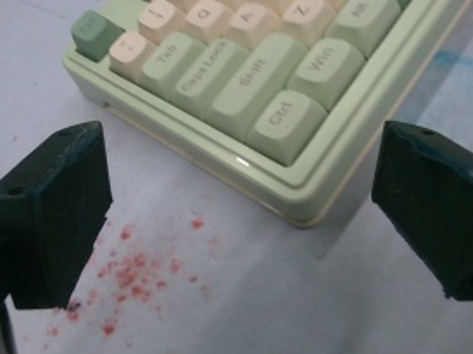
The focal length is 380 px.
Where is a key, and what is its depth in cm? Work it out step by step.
Position in the image: (290, 121)
Opposite edges: (266, 155), (306, 96)
Span in pixels = √((306 − 266)² + (155 − 96)²) = 71 px
Actual span ≈ 2.2 cm
Distance from the camera = focal length × actual span ÷ span in pixels = 380 × 2.2 ÷ 71 = 11.8 cm
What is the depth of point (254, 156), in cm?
12.3
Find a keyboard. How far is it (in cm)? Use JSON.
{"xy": [256, 59], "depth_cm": 13.2}
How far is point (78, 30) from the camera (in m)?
0.165
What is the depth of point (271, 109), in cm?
12.1
